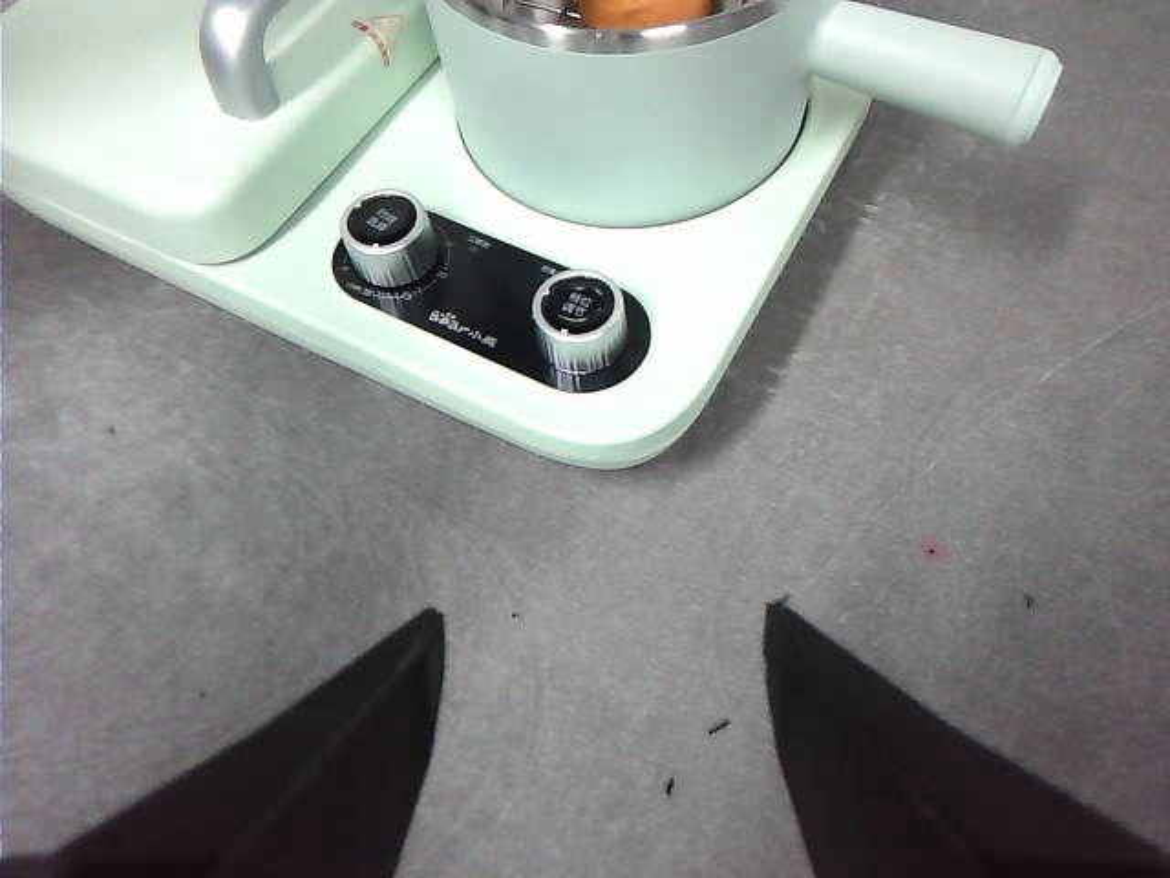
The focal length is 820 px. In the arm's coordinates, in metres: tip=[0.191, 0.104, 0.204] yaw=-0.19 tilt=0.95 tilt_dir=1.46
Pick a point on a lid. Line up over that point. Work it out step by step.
Lid: at (123, 141)
Spot straight below the gripper: (655, 820)
Error right in the image ≈ -0.196 m
Error up in the image ≈ 0.228 m
Image right, in the arm's axes = (cos(yaw), sin(yaw)) = (cos(-0.19), sin(-0.19)) = (0.982, -0.189)
Image up, in the arm's axes = (-sin(yaw), cos(yaw)) = (0.189, 0.982)
Move = error right · image right + error up · image up = -0.196 · (0.982, -0.189) + 0.228 · (0.189, 0.982) = (-0.149, 0.261) m
Goal = tip + move = (0.191, 0.104) + (-0.149, 0.261) = (0.042, 0.365) m
Distance to move = √((-0.149)² + 0.261²) = 0.301 m
Already lined up (within 0.02 m)? 0.301 ≥ 0.02, so no
